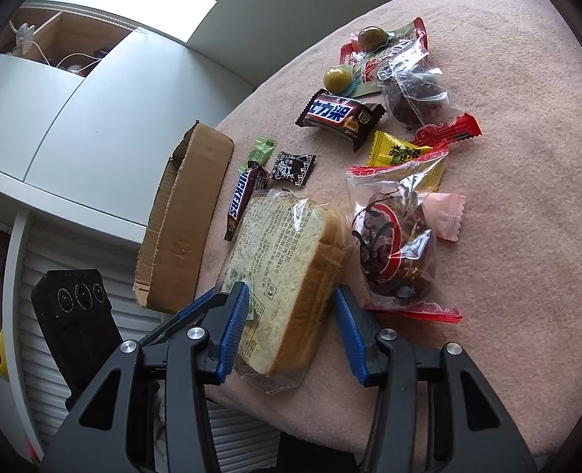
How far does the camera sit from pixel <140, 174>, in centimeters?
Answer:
Seen from the camera, pixel <140, 174> lies at a depth of 42.5 cm.
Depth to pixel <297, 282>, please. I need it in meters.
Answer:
From where the picture was taken, pixel <297, 282> is about 0.110 m away.
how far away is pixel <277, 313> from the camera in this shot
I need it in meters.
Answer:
Pixel <277, 313> is at a depth of 0.114 m.
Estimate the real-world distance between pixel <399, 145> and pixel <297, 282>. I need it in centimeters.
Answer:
The straight-line distance between pixel <399, 145> and pixel <297, 282> is 9.2 cm.
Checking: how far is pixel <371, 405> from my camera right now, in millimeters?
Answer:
The depth of pixel <371, 405> is 91 mm.
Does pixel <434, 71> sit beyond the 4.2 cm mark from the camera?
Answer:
yep
